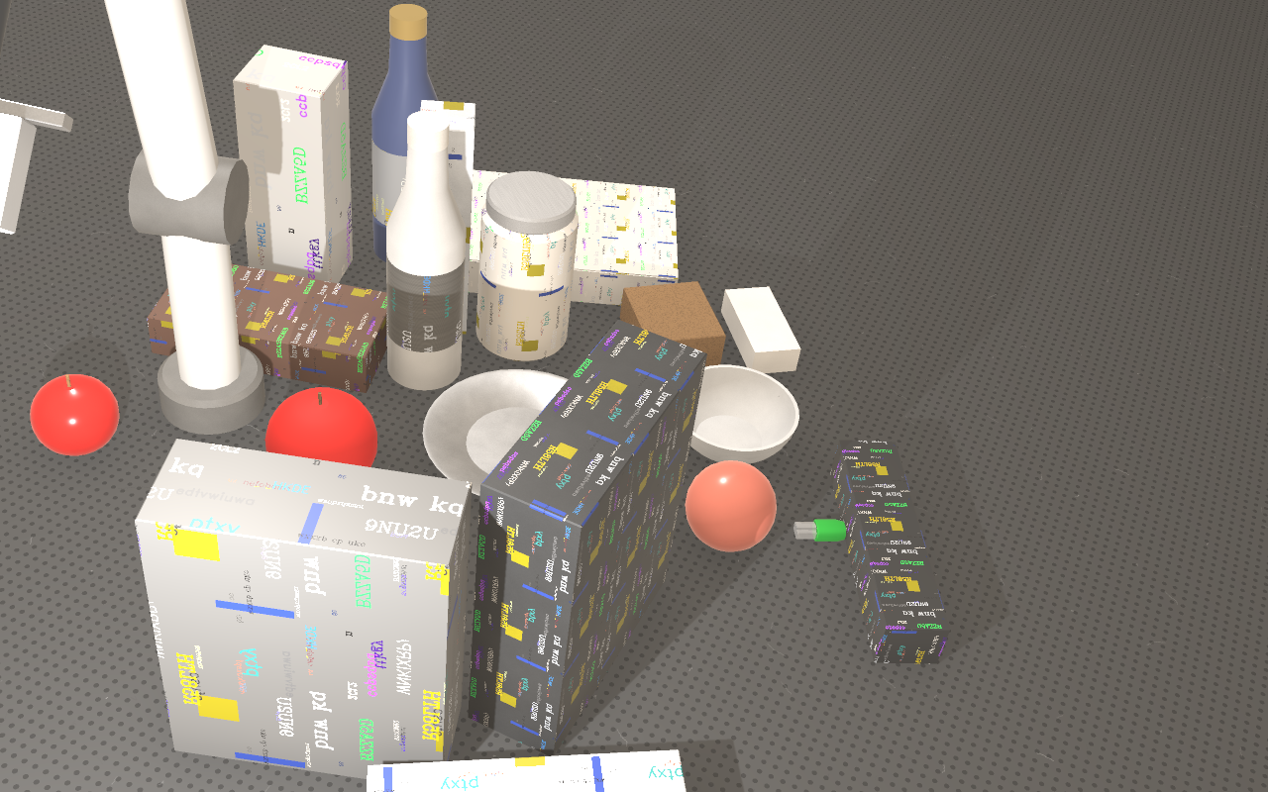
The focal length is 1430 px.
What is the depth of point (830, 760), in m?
0.930
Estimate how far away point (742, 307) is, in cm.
124.5
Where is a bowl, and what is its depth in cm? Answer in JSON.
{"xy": [742, 415], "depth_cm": 116.6}
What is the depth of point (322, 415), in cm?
101.5
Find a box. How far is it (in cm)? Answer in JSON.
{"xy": [296, 162], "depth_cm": 114.2}
